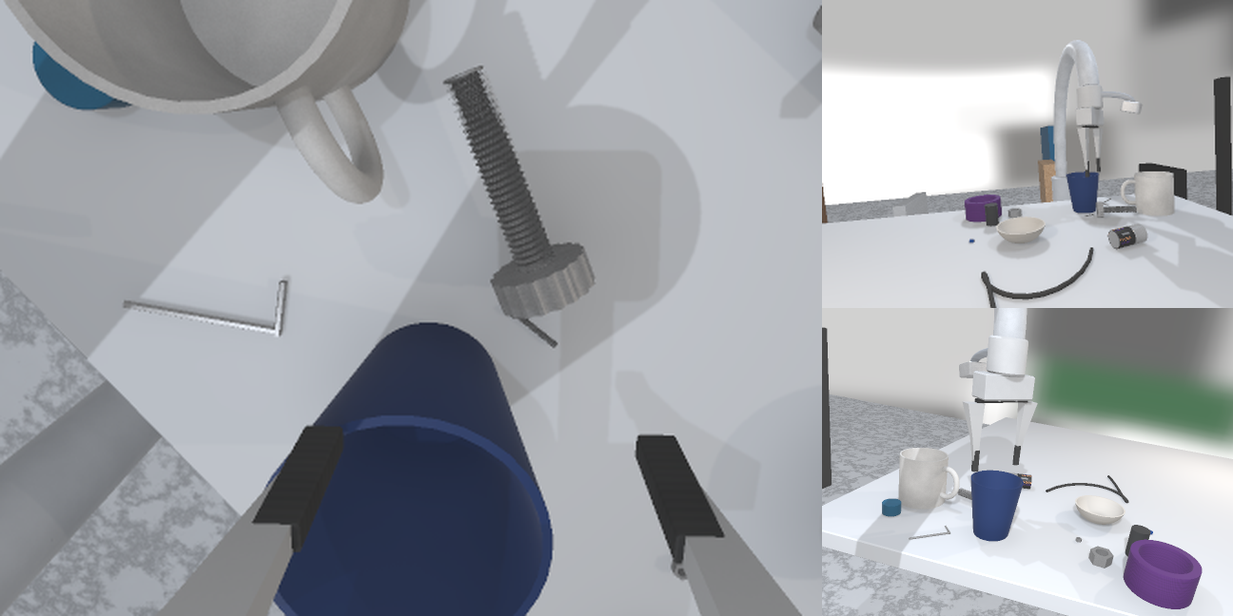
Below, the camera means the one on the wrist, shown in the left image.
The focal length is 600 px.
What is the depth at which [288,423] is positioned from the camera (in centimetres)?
28.8

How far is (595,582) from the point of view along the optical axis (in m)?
0.303

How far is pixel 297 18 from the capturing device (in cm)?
22.1

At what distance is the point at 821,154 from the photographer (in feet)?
0.717

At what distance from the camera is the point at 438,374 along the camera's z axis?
0.201 meters

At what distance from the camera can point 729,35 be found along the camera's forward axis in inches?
8.17

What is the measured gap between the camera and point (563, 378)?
0.266 m

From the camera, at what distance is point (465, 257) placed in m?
0.251

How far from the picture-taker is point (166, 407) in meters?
0.292
